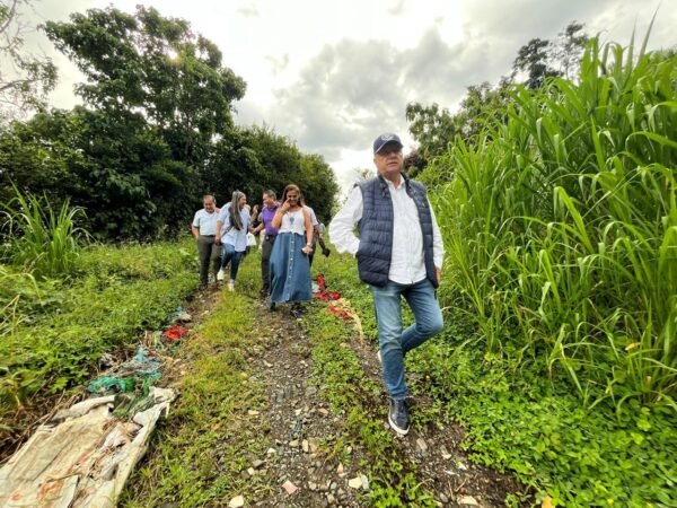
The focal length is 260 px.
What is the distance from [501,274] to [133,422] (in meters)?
3.22

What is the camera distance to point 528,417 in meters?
1.77

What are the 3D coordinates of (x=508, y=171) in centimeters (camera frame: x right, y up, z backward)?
(160, 78, -245)

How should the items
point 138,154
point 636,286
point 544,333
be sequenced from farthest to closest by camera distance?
point 138,154 → point 544,333 → point 636,286

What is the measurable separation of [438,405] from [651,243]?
6.24ft

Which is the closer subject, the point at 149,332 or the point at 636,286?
the point at 636,286

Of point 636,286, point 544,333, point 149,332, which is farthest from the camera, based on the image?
point 149,332

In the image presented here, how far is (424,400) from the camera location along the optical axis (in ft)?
7.14

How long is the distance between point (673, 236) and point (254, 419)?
3.03m

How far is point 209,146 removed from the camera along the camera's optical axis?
12.4m

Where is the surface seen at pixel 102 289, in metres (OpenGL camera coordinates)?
(-3.57, -0.54, -3.93)

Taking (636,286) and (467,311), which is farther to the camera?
(467,311)

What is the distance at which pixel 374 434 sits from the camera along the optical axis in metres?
1.86

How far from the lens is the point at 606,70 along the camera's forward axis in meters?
2.16

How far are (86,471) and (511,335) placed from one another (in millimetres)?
3252

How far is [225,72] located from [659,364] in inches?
625

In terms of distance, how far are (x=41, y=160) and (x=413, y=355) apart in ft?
26.4

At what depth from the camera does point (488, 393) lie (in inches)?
80.8

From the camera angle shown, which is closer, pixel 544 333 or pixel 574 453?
pixel 574 453

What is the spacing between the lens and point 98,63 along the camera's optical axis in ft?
28.0

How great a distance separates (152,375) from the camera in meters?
2.38

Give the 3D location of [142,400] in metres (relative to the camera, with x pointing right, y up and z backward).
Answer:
(-1.52, -1.13, -2.02)

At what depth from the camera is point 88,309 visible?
10.1 feet
